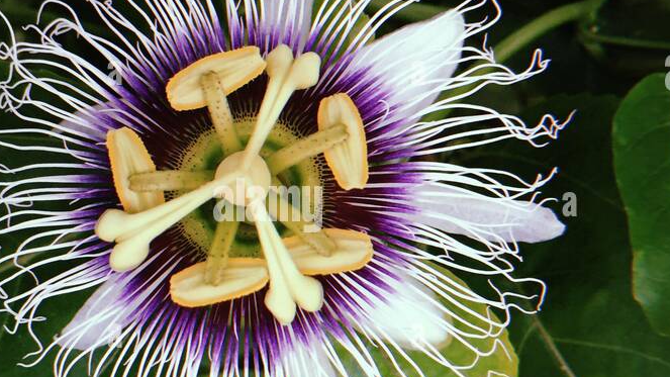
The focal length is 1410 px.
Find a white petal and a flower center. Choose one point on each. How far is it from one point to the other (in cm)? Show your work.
White petal: at (488, 215), depth: about 15.8 cm
Flower center: at (242, 187), depth: about 15.8 cm
Gap across the image: about 2.8 cm
Depth gap = 15.8 - 15.8 = 0.0 cm
Total distance = sqrt(gap across the image^2 + depth gap^2) = sqrt(2.8^2 + 0.0^2) = 2.8 cm
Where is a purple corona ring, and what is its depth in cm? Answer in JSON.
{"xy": [258, 201], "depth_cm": 15.7}
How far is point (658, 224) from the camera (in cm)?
14.5
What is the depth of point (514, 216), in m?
0.155
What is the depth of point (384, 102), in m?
0.164
